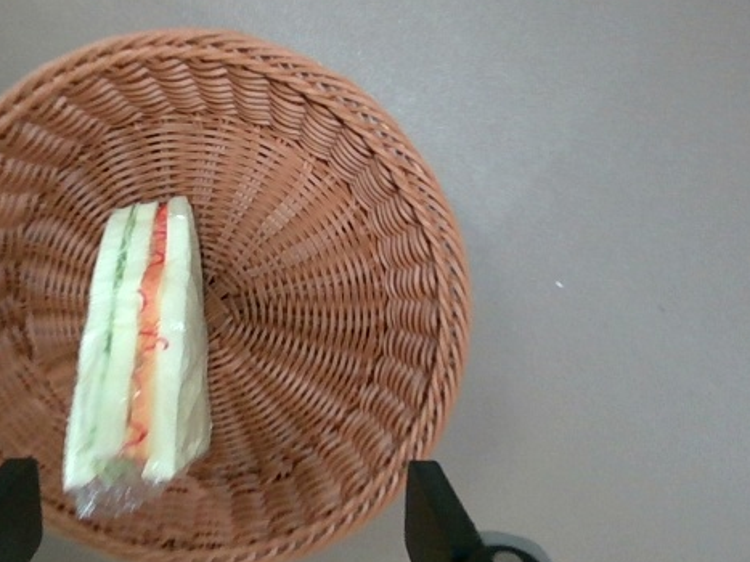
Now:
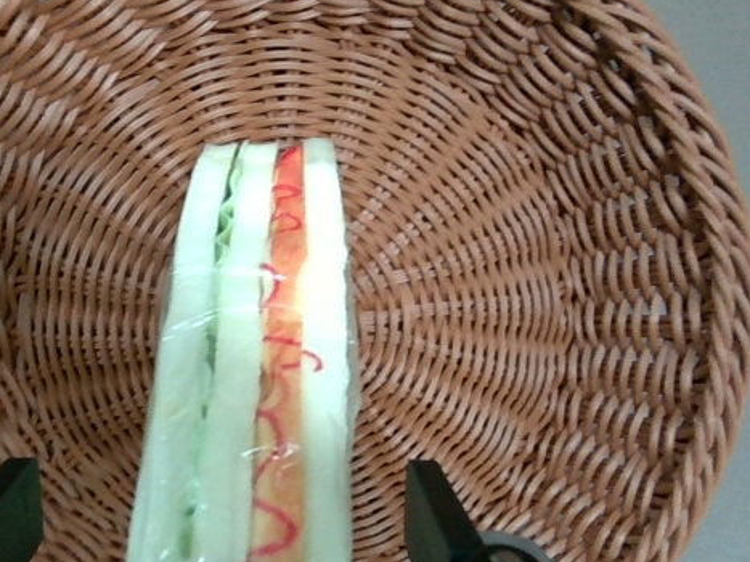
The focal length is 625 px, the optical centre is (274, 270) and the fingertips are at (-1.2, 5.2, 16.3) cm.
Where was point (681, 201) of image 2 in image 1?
[409, 207]
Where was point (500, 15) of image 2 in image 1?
[278, 100]
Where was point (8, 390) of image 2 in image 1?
[30, 373]
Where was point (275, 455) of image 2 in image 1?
[138, 398]
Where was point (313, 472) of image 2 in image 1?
[157, 404]
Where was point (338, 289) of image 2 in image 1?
[182, 299]
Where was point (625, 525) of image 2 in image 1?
[410, 414]
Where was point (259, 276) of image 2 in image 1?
[136, 298]
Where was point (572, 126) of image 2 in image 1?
[347, 159]
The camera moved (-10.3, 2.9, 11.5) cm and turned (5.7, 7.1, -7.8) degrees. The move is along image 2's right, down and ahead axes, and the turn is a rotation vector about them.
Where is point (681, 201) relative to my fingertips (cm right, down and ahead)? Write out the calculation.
Same point in image 1: (409, 207)
Lens distortion: small
With the camera's turn undone = (409, 207) rotated by (-5.7, -7.1, 7.8) degrees = (332, 283)
Shift in x = 332 - 681 = -349 px
Pixels from centre = 332 - 274 = 58 px
Depth = (focal length · move right - pixels from centre · move ahead) / shift = (625 · (-10.3) - 58 · 11.5) / (-349) = (-6437.5 - 667) / (-349) = -7104.5 / (-349) = 20.4 cm
Right of the camera = (x - centre x) · depth / focal length = (681 - 274) · 20.4 / 625 = 13.3 cm
Down from the camera = (y - centre y) · depth / focal length = (201 - 270) · 20.4 / 625 = -2.3 cm
Offset = (right, down, depth) - fingertips = (13.3, -2.3, 20.4) - (-1.2, 5.2, 16.3) = (14.5, -7.5, 4.1) cm
Between the fingers? no
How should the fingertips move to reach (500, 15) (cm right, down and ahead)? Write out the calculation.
Same point in image 1: (278, 100)
Lens distortion: small
With the camera's turn undone = (278, 100) rotated by (-5.7, -7.1, 7.8) degrees = (220, 161)
Shift in x = 220 - 500 = -280 px
Pixels from centre = 220 - 274 = -54 px
Depth = (focal length · move right - pixels from centre · move ahead) / shift = (625 · (-10.3) - (-54) · 11.5) / (-280) = (-6437.5 - (-621)) / (-280) = -5816.5 / (-280) = 20.8 cm
Right of the camera = (x - centre x) · depth / focal length = (500 - 274) · 20.8 / 625 = 7.5 cm
Down from the camera = (y - centre y) · depth / focal length = (15 - 270) · 20.8 / 625 = -8.5 cm
Offset = (right, down, depth) - fingertips = (7.5, -8.5, 20.8) - (-1.2, 5.2, 16.3) = (8.7, -13.7, 4.5) cm
Between the fingers? no
